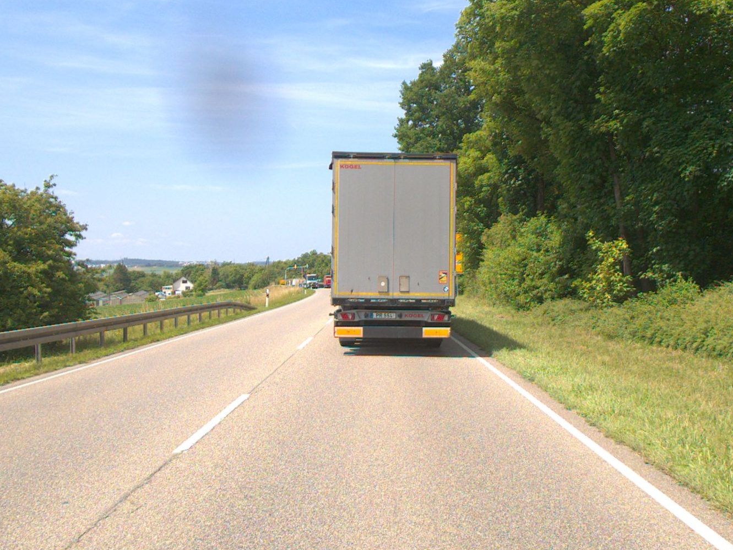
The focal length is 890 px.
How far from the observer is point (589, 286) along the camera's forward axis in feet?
103

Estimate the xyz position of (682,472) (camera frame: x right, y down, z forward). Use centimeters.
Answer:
(253, 151, 708)

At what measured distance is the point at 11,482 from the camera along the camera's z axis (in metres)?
7.11

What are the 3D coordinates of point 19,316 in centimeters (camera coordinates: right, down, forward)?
(-759, 87, 1966)

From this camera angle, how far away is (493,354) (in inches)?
743

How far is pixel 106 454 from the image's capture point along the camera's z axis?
809 centimetres

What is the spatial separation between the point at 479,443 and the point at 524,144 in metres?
35.0

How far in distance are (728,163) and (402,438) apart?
18.4 metres

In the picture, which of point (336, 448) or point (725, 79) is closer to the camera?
point (336, 448)

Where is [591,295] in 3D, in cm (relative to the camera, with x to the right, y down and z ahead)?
(697, 59, 2735)

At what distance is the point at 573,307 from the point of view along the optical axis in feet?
98.0

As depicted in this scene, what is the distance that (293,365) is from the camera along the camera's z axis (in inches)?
630

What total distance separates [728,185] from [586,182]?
19.3 ft

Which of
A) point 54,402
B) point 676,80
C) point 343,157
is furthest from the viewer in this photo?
point 676,80

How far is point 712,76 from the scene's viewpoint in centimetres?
2567

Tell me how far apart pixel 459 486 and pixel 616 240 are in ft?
79.6

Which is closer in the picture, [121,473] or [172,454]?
[121,473]

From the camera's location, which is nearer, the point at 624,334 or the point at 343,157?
the point at 343,157

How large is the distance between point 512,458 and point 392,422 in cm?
219

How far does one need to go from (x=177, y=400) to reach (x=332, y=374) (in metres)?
3.43

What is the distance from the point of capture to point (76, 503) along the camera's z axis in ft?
20.4

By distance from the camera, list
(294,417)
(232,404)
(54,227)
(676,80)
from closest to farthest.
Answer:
1. (294,417)
2. (232,404)
3. (54,227)
4. (676,80)

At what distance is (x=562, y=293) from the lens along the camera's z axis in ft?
113
